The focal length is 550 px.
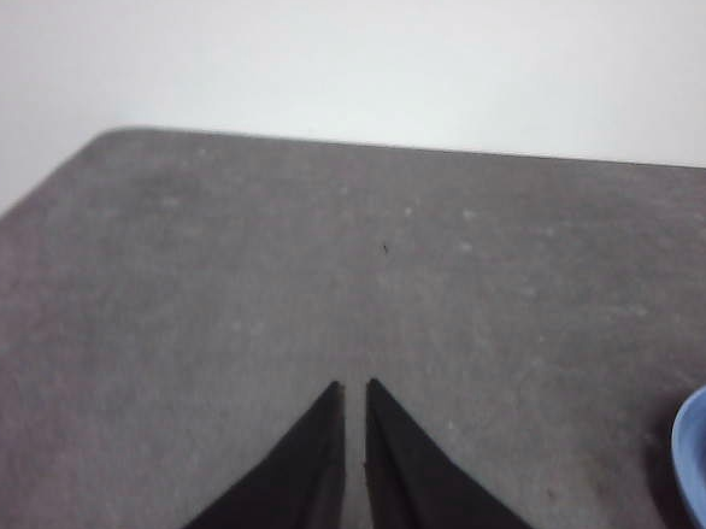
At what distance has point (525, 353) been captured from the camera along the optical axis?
1.266 feet

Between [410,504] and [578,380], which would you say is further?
[578,380]

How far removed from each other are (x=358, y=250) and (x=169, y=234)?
6.63 inches

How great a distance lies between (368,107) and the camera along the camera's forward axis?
0.709 metres

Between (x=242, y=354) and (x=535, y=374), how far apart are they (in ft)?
0.642

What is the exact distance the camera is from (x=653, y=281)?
48.6cm

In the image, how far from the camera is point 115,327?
37.3 centimetres

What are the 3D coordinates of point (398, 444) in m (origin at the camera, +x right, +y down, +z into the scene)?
(0.008, 0.030, 0.092)

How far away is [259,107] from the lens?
0.707 m

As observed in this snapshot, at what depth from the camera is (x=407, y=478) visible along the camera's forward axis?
0.267ft

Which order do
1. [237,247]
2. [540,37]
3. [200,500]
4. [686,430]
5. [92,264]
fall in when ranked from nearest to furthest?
[200,500], [686,430], [92,264], [237,247], [540,37]

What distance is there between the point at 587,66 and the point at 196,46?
48.2 cm

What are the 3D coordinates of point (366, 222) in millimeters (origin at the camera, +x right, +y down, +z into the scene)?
(14, -42, 541)

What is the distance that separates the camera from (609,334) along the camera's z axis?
0.414 metres

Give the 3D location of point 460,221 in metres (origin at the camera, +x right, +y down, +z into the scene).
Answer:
(0.110, -0.044, 0.559)

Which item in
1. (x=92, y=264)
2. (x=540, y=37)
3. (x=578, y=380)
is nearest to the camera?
(x=578, y=380)

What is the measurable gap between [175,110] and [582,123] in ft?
1.746

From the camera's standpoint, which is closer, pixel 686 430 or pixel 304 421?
pixel 304 421

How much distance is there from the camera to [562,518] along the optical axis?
0.906ft

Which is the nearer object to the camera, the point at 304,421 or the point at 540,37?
the point at 304,421

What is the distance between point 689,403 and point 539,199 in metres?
0.346

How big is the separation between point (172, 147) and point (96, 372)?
1.311ft

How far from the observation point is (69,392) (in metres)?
0.321
